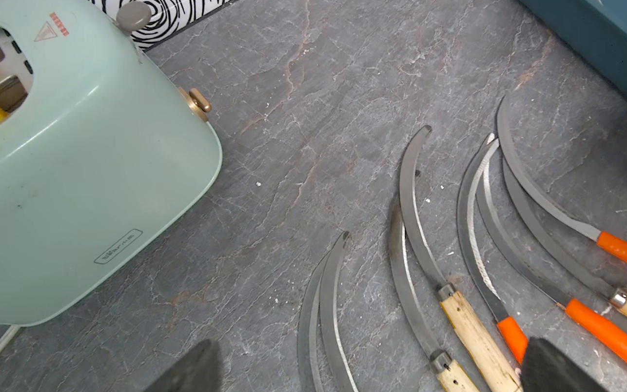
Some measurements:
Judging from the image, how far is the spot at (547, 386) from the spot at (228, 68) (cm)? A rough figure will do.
It's about 42 cm.
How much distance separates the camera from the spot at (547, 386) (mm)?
Close to 78 mm.
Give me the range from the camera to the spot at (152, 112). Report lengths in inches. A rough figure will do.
It's about 10 in away.
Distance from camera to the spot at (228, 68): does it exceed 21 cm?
Yes
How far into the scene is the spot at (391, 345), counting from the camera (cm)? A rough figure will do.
I'd say 29 cm.
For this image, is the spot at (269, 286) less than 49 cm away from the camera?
Yes
